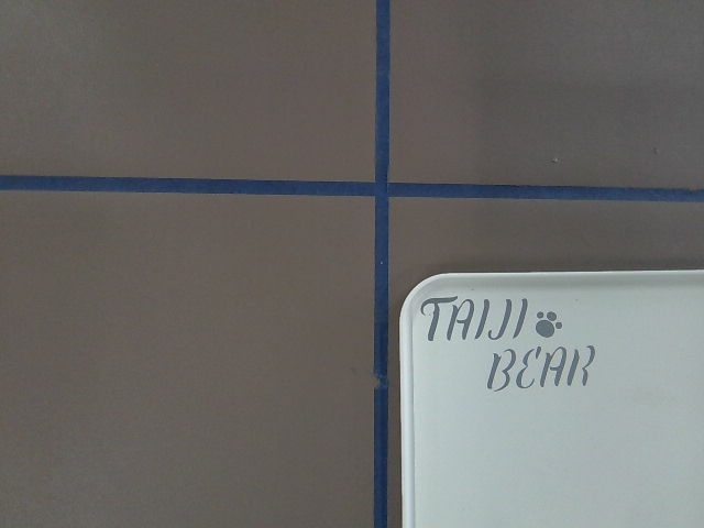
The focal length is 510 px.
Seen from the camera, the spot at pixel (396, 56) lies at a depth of 36.3 centimeters.
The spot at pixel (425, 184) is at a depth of 36.6 centimeters.
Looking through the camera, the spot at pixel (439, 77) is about 36.6 centimeters away.
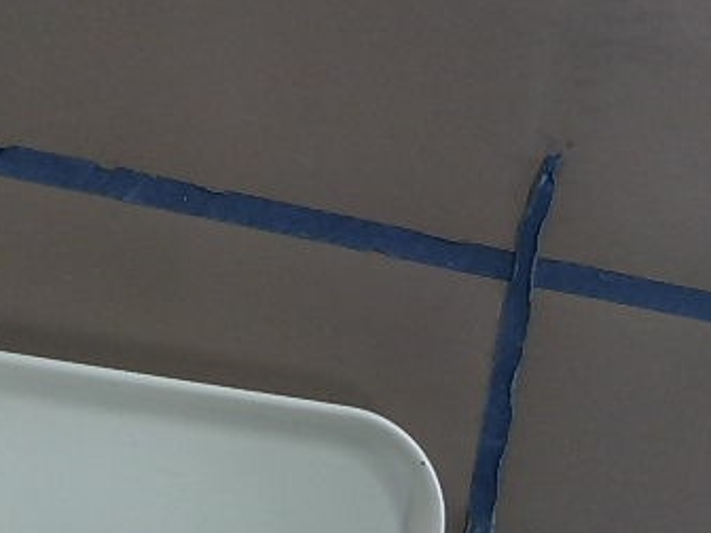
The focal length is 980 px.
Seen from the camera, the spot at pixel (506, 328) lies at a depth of 31.5 centimeters.
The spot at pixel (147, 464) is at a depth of 29.6 centimeters.
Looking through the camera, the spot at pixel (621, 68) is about 32.5 centimeters away.
